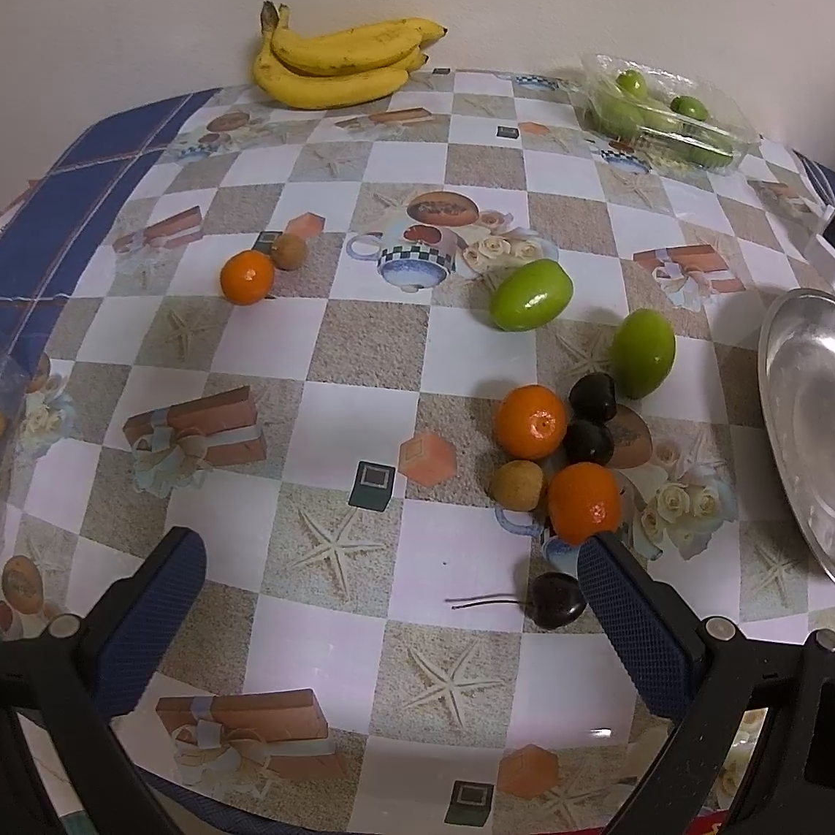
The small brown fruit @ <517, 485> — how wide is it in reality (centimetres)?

I'd say 2.6 centimetres.

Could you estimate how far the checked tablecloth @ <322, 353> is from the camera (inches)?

Looks like 10.7 inches.

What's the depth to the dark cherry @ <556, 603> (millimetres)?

Its depth is about 181 millimetres.

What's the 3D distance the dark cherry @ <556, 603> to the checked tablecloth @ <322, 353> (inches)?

Somewhere around 7.5 inches.

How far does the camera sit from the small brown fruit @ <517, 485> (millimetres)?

Looks like 206 millimetres.

